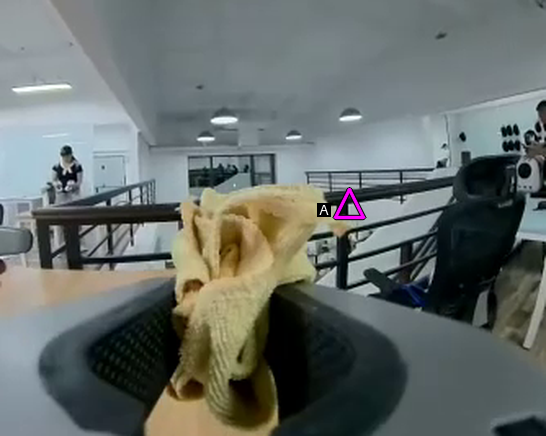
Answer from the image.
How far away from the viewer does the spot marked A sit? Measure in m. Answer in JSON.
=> {"answer_m": 1.45}
